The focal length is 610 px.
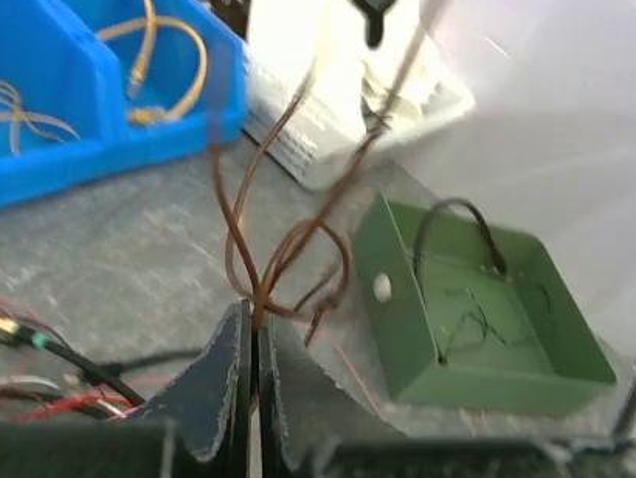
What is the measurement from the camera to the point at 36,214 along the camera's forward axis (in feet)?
1.53

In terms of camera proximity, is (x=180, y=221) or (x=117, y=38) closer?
(x=180, y=221)

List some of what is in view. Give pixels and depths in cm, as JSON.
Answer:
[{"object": "green box", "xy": [481, 309], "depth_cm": 62.2}]

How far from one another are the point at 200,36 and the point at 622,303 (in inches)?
21.22

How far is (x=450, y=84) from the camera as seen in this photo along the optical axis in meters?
0.73

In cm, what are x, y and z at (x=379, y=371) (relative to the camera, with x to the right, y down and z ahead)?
(5.0, 11.0, 50.9)

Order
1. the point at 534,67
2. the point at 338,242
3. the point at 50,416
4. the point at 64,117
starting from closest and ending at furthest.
the point at 50,416, the point at 64,117, the point at 338,242, the point at 534,67

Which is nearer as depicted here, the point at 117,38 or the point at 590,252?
the point at 117,38

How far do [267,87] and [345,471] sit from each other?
594mm

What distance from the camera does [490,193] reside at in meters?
0.75

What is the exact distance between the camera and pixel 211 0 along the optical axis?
0.64m

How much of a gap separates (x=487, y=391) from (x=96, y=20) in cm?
52.3

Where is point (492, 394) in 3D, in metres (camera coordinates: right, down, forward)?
(0.142, 0.128, 0.509)

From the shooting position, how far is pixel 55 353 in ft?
1.23

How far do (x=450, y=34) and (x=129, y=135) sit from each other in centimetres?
41.4

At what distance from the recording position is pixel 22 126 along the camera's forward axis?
0.52 m

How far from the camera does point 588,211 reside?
2.271 ft

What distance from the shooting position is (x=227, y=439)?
70 millimetres
